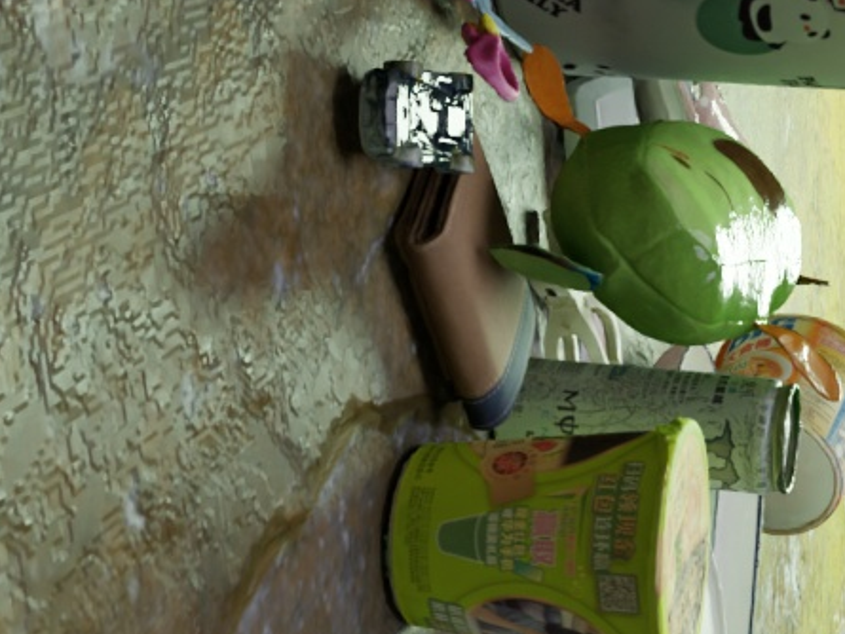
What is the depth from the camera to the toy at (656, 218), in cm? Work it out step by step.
Opposite edges: (529, 59), (821, 283)
Physical span parallel to the image plane: about 17.9 cm
Span in pixels = sqrt((821 - 529)^2 + (283 - 59)^2) = 368 px
Focal length: about 1740 px
Distance = focal length * physical span / span in pixels = 1740 * 17.9 / 368 = 84.6 cm
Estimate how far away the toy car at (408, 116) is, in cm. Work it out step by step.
Opposite edges: (356, 118), (472, 118)
Physical span parallel to the image plane: about 4.7 cm
Span in pixels = 472 - 356 = 116 px
Distance = focal length * physical span / span in pixels = 1740 * 4.7 / 116 = 70.5 cm
